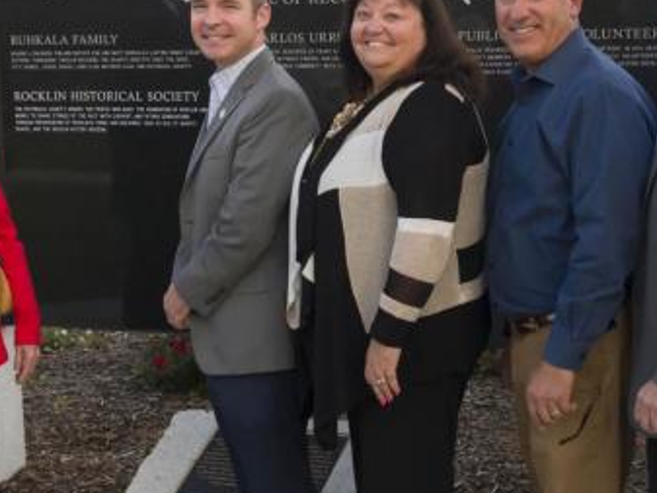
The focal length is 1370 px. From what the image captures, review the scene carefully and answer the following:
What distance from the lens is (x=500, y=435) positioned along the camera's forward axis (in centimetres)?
590

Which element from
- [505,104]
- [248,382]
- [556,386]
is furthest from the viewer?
[505,104]

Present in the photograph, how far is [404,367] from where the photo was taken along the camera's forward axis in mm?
3477

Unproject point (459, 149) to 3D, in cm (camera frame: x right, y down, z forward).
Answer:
(32, -24, 339)

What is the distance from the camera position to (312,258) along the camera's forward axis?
365cm

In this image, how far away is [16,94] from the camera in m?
5.47

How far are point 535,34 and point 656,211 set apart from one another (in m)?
0.57

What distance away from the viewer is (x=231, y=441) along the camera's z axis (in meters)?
4.01

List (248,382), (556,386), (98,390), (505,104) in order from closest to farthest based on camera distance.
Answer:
(556,386) < (248,382) < (505,104) < (98,390)

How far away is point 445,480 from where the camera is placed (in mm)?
3619

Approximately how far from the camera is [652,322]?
3.06 m

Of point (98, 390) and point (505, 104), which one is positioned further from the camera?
point (98, 390)

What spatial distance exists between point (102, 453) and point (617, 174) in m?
3.46

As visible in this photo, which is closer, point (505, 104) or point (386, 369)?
point (386, 369)

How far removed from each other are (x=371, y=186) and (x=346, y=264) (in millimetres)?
212

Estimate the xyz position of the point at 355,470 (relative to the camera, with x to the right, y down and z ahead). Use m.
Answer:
(0.07, 0.60, 3.65)

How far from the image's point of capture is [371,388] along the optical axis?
3513mm

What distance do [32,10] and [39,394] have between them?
2.21m

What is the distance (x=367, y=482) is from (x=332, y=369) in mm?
331

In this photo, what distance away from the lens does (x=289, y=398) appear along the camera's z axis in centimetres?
393

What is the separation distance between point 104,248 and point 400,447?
2.24 m

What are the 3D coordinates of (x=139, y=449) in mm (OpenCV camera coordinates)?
(-820, 882, 5970)
